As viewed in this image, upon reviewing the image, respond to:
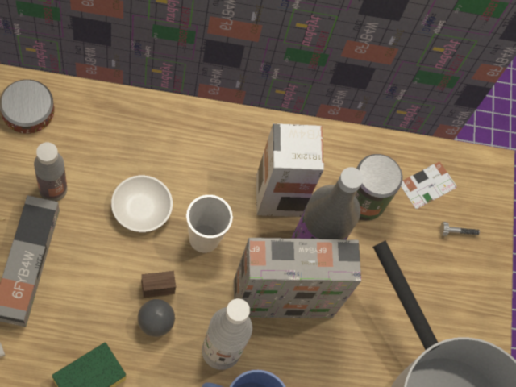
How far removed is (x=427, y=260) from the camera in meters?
1.589

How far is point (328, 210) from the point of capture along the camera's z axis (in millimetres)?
1358

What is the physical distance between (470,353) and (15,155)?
77.7cm

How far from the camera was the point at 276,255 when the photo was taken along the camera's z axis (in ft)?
4.414

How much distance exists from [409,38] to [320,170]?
0.487 metres

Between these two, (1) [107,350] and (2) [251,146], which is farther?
(2) [251,146]

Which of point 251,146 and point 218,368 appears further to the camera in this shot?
point 251,146

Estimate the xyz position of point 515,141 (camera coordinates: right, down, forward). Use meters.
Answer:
(0.699, -0.141, 2.653)

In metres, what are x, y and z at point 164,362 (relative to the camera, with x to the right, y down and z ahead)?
(-0.141, 0.254, 1.470)

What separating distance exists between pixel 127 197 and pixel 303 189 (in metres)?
0.288

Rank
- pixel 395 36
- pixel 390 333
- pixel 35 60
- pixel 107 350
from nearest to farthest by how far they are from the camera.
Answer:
pixel 107 350 → pixel 390 333 → pixel 395 36 → pixel 35 60

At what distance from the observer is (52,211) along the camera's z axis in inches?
58.86

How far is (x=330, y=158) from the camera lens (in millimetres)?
1635

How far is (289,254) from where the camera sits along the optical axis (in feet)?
4.425

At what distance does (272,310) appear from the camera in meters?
1.480

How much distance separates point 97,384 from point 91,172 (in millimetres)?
350

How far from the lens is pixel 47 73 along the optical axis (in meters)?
1.627
